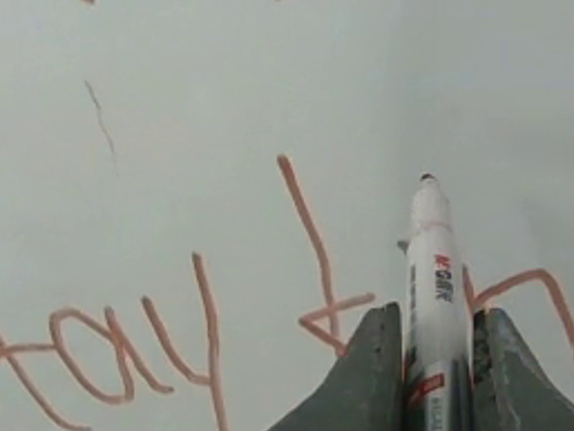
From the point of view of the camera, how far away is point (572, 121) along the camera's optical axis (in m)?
0.233

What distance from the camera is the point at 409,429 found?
0.369 feet

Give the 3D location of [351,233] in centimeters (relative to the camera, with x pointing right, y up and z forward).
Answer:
(1.8, -0.5, 25.7)

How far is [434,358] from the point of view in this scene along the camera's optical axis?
0.127 m

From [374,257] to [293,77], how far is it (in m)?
0.053

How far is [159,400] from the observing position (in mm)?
291

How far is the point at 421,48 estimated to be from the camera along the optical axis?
0.764 feet

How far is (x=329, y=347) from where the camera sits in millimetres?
273

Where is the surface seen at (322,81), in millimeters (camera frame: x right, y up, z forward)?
(10, 33, 241)

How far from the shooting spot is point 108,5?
245mm

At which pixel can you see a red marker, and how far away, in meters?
(432, 349), 0.129 meters

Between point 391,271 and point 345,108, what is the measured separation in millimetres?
47

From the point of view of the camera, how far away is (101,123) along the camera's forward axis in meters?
0.258

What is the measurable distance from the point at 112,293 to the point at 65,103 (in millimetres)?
55
